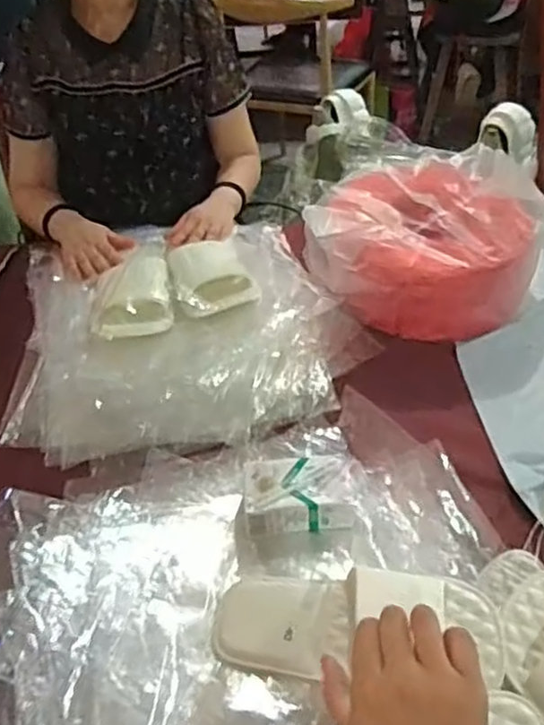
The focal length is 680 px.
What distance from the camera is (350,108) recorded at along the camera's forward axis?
53.93 inches

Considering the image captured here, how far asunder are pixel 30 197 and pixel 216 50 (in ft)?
1.387

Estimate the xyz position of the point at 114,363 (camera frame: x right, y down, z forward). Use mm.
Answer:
(-191, 0, 826)

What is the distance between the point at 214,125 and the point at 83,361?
0.587 metres

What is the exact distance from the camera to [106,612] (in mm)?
575

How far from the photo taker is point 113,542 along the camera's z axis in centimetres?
62.2

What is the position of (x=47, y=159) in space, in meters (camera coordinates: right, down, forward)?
(-0.395, -0.359, 1.185)

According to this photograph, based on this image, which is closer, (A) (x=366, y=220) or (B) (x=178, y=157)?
(A) (x=366, y=220)

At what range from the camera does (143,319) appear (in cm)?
86.7

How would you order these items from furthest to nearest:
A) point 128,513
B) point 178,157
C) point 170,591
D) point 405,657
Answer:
1. point 178,157
2. point 128,513
3. point 170,591
4. point 405,657

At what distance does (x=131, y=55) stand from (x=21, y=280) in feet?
1.366

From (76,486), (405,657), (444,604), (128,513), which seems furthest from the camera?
(76,486)

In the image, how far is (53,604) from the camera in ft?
1.831

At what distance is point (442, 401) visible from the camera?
79.2 centimetres

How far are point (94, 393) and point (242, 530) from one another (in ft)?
0.809

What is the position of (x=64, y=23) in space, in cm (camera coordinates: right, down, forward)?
(-33.2, -54.4, 106.5)

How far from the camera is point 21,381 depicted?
865mm

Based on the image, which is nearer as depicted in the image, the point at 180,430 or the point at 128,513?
the point at 128,513

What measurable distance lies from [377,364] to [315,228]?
7.49 inches

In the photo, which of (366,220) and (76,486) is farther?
(366,220)

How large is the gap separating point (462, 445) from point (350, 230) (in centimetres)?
29.4

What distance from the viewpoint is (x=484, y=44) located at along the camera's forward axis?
223.9cm

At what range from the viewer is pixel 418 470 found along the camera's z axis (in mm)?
687
